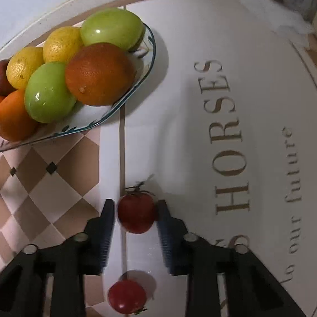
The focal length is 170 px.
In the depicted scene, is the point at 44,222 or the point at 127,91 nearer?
the point at 127,91

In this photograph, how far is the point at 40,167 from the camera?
158 millimetres

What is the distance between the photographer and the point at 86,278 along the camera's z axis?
0.406ft

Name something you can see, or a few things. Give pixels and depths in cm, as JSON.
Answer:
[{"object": "counter", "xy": [191, 139], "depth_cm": 13.5}, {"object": "small red tomato", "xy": [135, 212], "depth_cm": 10.7}]

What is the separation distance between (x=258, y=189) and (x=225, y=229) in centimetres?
4.0

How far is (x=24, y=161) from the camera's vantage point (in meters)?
0.17

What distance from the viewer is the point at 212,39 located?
0.15 m

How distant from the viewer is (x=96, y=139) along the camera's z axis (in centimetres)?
15.1

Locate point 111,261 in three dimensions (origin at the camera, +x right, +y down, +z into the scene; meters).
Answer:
(-0.038, 0.089, 0.125)

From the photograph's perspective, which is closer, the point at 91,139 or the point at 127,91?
the point at 127,91

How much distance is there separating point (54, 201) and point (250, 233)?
0.18 meters

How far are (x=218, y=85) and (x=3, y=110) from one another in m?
0.22

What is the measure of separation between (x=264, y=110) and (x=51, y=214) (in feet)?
0.75

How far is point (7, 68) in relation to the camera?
12.5 centimetres

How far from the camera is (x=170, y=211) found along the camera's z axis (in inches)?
4.98

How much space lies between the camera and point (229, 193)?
121mm

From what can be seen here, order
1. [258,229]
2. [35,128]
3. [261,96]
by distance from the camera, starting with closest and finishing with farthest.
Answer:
1. [258,229]
2. [261,96]
3. [35,128]

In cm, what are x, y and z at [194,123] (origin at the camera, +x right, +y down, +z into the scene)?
(2.9, -2.9, 13.7)
